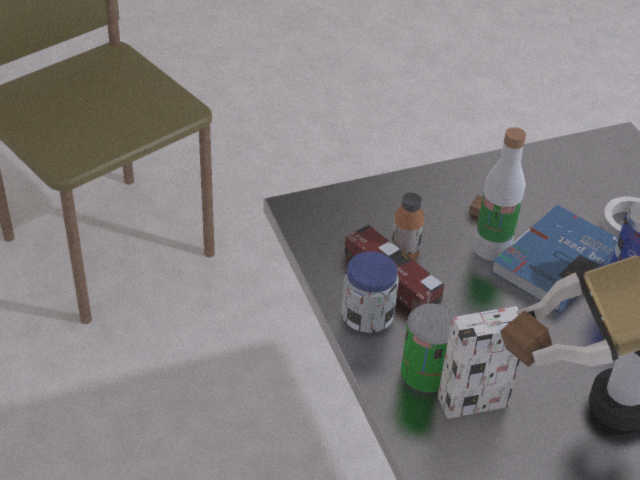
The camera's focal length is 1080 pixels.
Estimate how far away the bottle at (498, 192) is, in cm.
157.8
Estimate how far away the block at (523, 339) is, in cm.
118.3
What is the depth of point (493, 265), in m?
1.702
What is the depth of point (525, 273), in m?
1.655
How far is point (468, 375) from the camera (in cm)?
142.1
